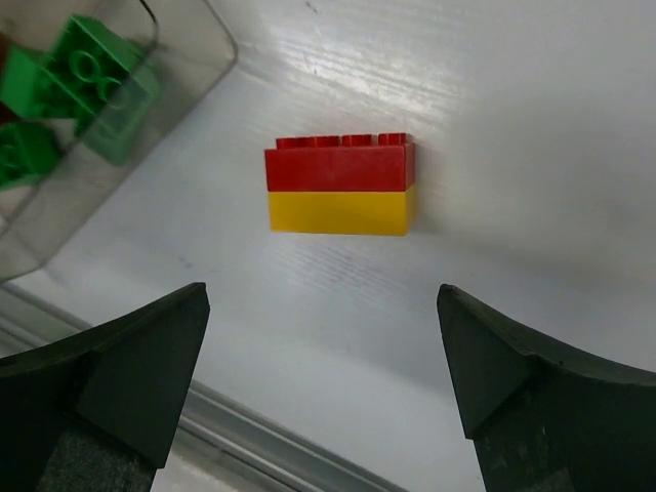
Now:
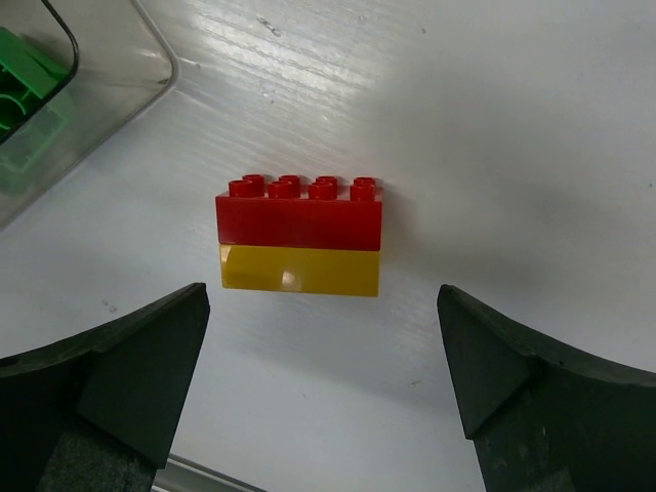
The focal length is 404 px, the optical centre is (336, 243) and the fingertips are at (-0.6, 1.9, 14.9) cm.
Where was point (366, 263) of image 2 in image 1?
[393, 203]
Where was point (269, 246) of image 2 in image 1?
[308, 191]
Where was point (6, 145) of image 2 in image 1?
[104, 114]
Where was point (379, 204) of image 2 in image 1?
[404, 147]
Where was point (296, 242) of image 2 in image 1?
[331, 186]
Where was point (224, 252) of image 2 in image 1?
[272, 199]
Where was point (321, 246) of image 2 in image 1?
[353, 189]
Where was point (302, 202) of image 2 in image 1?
[336, 149]
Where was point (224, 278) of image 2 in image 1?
[272, 222]
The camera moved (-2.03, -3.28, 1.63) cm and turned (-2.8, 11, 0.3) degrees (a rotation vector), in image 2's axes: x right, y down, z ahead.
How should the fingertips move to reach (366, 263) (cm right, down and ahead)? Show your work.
Match in image 1: (393, 203)
Lens distortion: small
With the camera's turn undone = (393, 203) rotated by (2.8, -11, -0.3) degrees = (315, 183)
Parallax in y = 183 − 263 = -80 px
Pixels from centre = 183 − 243 = -60 px
Depth = (focal length × move down − pixels from centre × move ahead) / parallax = (404 × (-3.28) − (-60) × 1.63) / (-80) = (-1325.12 − (-97.8)) / (-80) = -1227.32 / (-80) = 15.3 cm
Right of the camera = (x − centre x) × depth / focal length = (366 − 336) × 15.3 / 404 = 1.1 cm
Down from the camera = (y − centre y) × depth / focal length = (263 − 243) × 15.3 / 404 = 0.8 cm
Offset = (right, down, depth) − fingertips = (1.1, 0.8, 15.3) − (-0.6, 1.9, 14.9) = (1.7, -1.1, 0.4) cm
Would closing now pinch that exact spot? maybe
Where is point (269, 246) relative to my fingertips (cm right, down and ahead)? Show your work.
Match in image 1: (308, 191)
Lens distortion: small
With the camera's turn undone = (308, 191) rotated by (2.8, -11, -0.3) degrees = (227, 169)
Parallax in y = 169 − 246 = -77 px
Pixels from centre = 169 − 243 = -74 px
Depth = (focal length × move down − pixels from centre × move ahead) / parallax = (404 × (-3.28) − (-74) × 1.63) / (-77) = (-1325.12 − (-120.62)) / (-77) = -1204.5 / (-77) = 15.6 cm
Right of the camera = (x − centre x) × depth / focal length = (269 − 336) × 15.6 / 404 = -2.6 cm
Down from the camera = (y − centre y) × depth / focal length = (246 − 243) × 15.6 / 404 = 0.1 cm
Offset = (right, down, depth) − fingertips = (-2.6, 0.1, 15.6) − (-0.6, 1.9, 14.9) = (-2.0, -1.8, 0.7) cm
Would closing now pinch that exact spot? no
